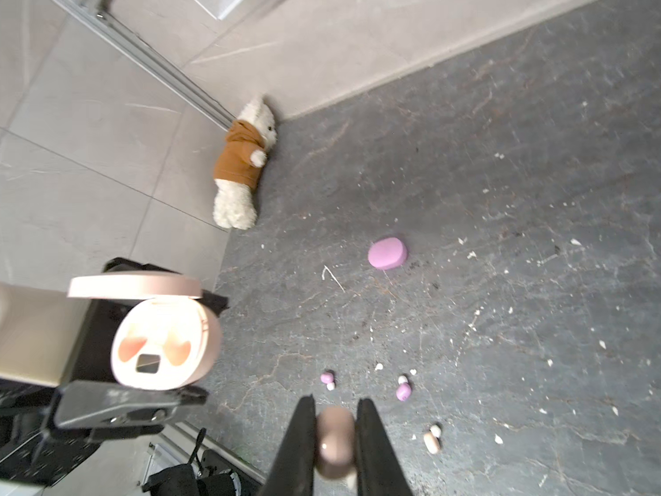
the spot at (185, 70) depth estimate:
29.2 in.
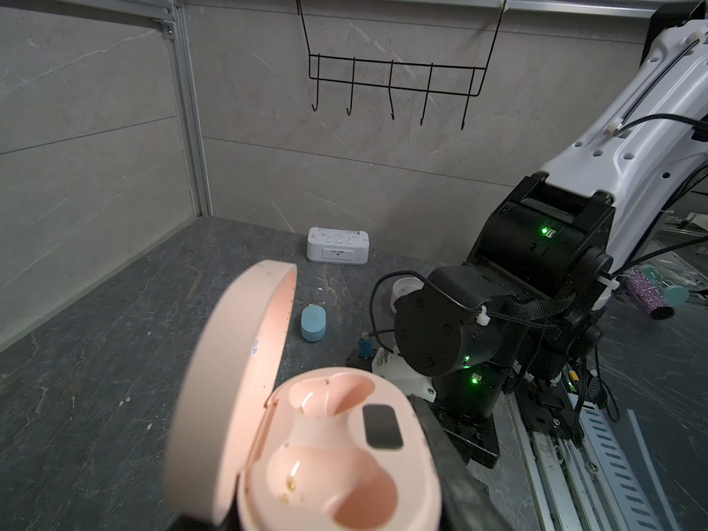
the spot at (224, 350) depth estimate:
2.4 in.
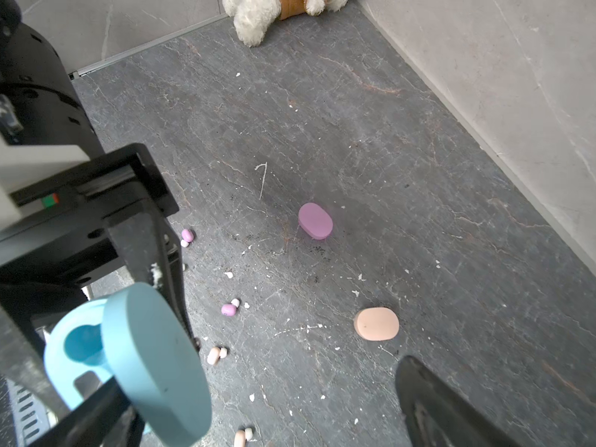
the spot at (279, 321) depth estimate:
14.5 in.
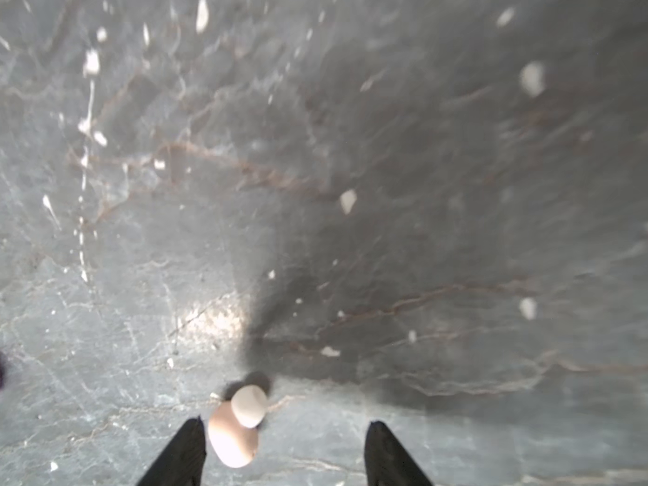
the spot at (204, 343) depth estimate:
4.2 in.
